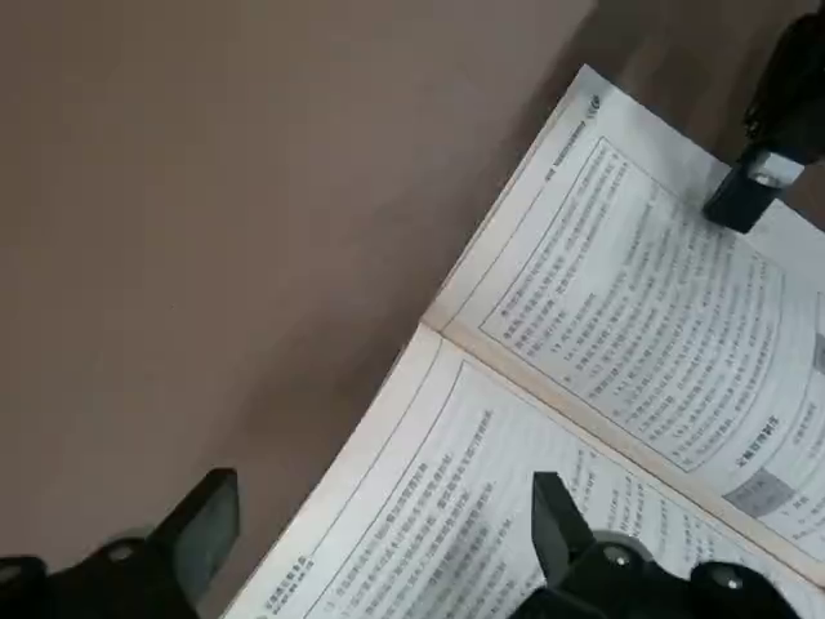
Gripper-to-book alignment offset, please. 0.097 m right, 0.030 m up
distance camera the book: 0.225 m
